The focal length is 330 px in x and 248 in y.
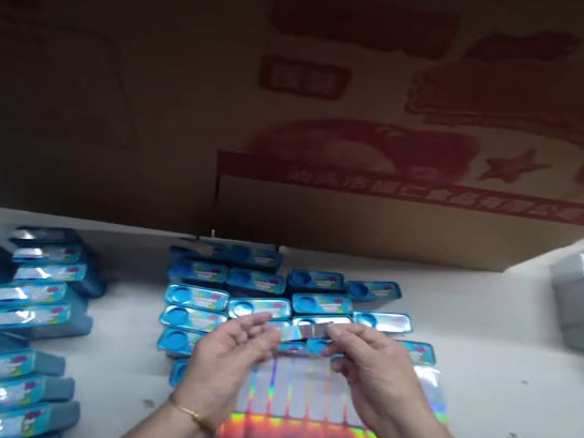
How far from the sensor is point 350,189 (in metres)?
0.43

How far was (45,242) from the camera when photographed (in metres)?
0.44

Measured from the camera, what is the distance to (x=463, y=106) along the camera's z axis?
310 millimetres

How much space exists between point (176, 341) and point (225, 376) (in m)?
0.15

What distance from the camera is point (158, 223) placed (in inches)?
24.93

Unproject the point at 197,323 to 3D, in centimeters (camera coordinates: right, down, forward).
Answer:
(-12.0, 17.4, 41.0)

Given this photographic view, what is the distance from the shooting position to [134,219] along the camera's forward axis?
2.008ft

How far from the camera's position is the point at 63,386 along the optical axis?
40.7 cm

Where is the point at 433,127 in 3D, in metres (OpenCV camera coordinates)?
(0.134, -0.116, 0.333)

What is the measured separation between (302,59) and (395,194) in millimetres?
243

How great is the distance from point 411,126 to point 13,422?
545 mm

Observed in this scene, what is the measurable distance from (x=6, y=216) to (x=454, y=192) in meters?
0.72

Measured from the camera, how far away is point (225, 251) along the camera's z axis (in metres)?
0.48

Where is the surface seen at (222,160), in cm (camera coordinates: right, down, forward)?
(-8.4, -9.2, 39.0)

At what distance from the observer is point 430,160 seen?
1.244 feet

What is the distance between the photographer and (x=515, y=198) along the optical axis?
444 mm

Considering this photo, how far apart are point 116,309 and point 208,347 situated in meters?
0.27

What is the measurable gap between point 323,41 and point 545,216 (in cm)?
41.9
